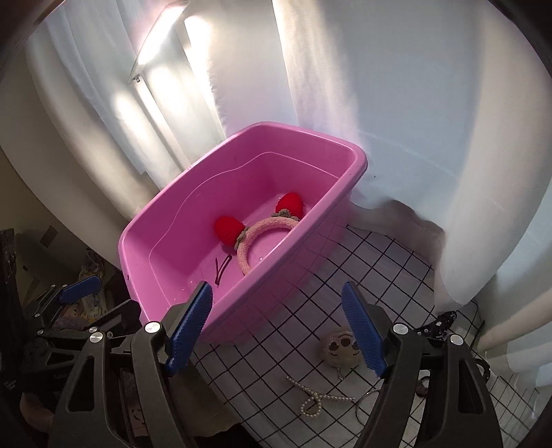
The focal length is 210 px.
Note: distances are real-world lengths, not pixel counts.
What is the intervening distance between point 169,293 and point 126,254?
0.321 ft

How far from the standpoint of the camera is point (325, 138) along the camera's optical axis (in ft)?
0.960

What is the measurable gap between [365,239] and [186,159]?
1.777 feet

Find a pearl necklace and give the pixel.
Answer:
[317,396]

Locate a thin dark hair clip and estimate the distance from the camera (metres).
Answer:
[222,267], 0.429 metres

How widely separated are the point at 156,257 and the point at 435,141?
485 millimetres

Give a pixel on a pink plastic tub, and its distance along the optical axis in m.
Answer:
(145, 221), 0.314 m

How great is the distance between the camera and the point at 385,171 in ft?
0.917

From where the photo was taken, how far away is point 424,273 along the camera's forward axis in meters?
0.320

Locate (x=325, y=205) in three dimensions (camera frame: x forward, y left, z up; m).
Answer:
(0.220, -0.050, 0.031)

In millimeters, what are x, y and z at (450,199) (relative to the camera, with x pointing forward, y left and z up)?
(229, -251, 52)

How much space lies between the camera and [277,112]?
35.5cm

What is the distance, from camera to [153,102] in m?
0.406

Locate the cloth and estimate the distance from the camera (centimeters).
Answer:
(373, 255), 36.8 centimeters

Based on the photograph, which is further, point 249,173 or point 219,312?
point 249,173

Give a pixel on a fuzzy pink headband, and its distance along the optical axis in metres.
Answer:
[252,236], 0.427 metres

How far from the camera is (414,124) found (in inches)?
7.95

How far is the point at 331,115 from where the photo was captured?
0.258 metres

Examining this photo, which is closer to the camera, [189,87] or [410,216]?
[410,216]

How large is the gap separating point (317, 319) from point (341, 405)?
157 millimetres

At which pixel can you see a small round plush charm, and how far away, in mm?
(340, 348), 262 mm

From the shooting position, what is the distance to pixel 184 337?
74 mm
